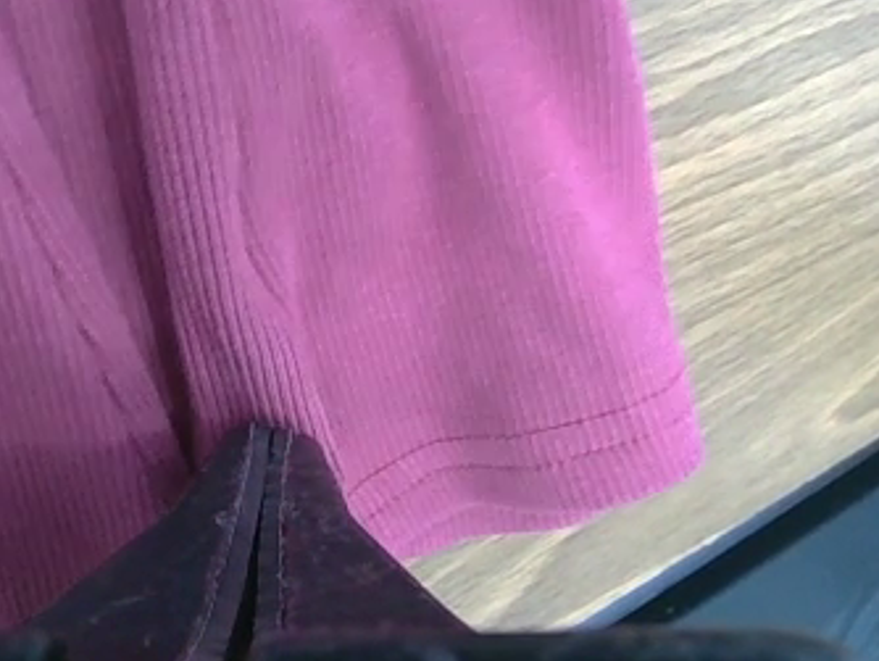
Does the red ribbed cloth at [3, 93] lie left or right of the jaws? left
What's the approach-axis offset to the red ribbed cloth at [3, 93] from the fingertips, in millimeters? 15
